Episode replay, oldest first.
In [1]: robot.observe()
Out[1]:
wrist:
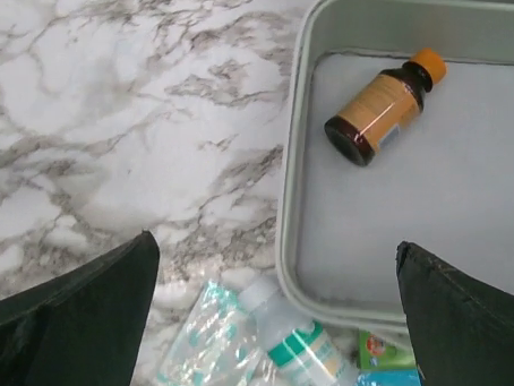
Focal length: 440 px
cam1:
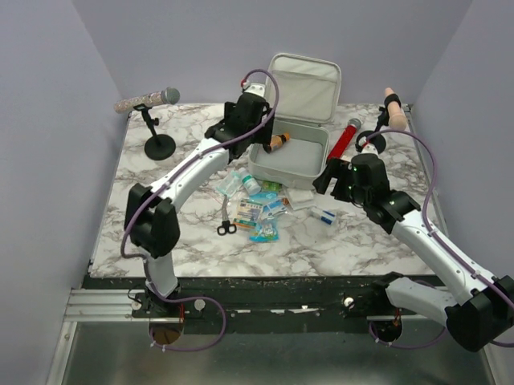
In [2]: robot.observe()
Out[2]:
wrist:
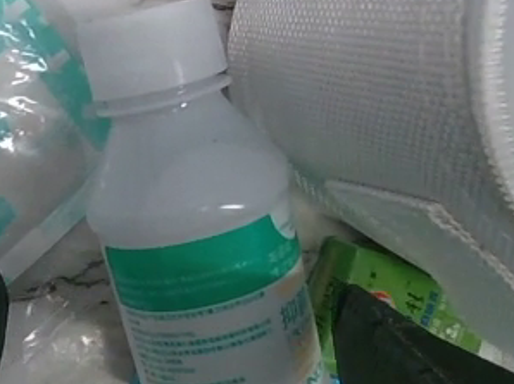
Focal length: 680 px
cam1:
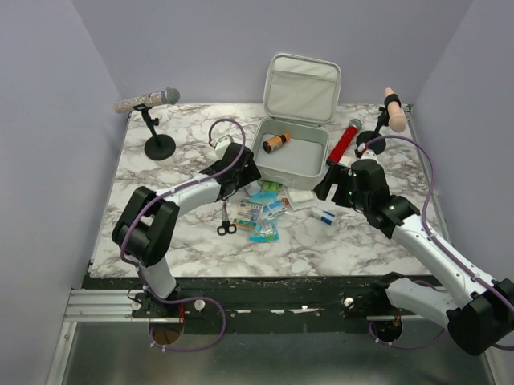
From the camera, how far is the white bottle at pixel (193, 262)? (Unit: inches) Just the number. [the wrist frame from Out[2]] 5
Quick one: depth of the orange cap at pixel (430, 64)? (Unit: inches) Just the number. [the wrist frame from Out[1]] 13
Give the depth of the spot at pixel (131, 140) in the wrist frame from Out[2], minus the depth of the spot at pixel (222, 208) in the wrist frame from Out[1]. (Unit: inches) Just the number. -9
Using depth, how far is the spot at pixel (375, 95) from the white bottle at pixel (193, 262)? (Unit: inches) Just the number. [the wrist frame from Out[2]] 2
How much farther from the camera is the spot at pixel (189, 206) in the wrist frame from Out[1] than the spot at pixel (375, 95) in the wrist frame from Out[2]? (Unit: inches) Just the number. 10
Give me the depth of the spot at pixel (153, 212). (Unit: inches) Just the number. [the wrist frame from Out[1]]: 15
